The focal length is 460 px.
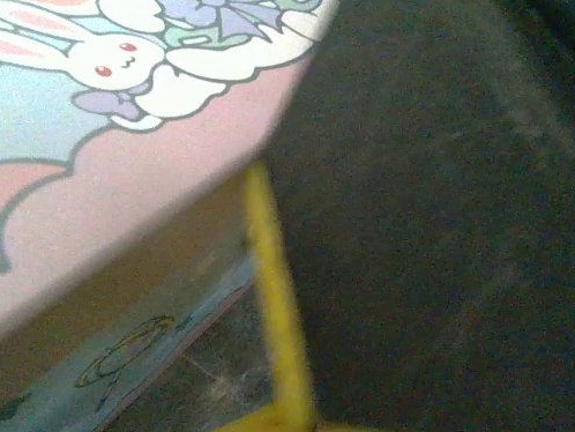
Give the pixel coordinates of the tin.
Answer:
(86, 135)

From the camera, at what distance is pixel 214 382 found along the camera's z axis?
0.379 feet

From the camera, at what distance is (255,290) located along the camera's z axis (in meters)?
0.135

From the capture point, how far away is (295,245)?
58 millimetres

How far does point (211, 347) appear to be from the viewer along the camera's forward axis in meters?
0.121
